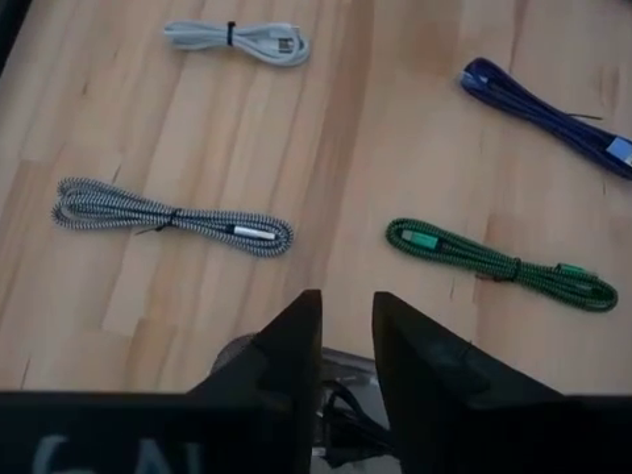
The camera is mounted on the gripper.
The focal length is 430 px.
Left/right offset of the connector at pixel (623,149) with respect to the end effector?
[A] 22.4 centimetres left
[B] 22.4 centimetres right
[B] 22.4 centimetres right

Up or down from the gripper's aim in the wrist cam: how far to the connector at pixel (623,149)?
1.1 centimetres up

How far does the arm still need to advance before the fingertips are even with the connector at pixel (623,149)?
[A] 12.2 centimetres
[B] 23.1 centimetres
[B] 23.1 centimetres

